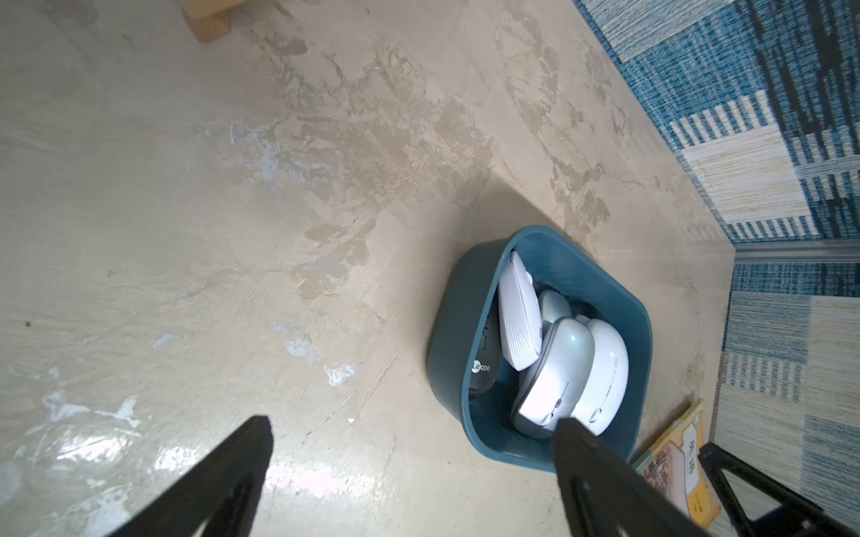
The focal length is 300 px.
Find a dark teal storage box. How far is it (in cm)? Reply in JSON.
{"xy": [560, 267], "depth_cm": 28.2}
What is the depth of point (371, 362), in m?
0.230
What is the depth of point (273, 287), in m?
0.196
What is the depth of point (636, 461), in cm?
43.7
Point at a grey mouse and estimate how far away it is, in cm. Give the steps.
Position in the image: (556, 377)
Endpoints: (525, 434), (584, 326)
Apparent size = √((584 - 525)² + (434 - 326)²) = 123 px
True size ≈ 10.9 cm
Distance from the camera = focal length × true size / apparent size = 300 × 10.9 / 123 = 26.6 cm
